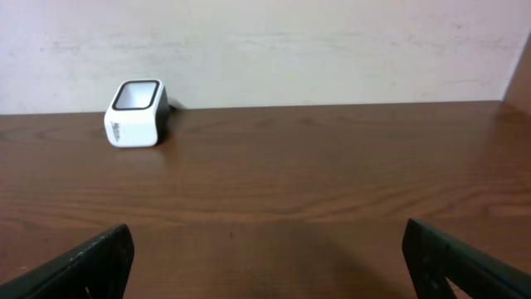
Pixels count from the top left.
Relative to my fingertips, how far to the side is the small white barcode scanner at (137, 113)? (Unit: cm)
left by 21.1 centimeters

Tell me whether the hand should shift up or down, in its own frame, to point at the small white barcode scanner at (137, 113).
down

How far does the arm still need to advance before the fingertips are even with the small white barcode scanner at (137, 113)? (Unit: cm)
about 35.4 centimeters

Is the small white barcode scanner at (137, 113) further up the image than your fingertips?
yes

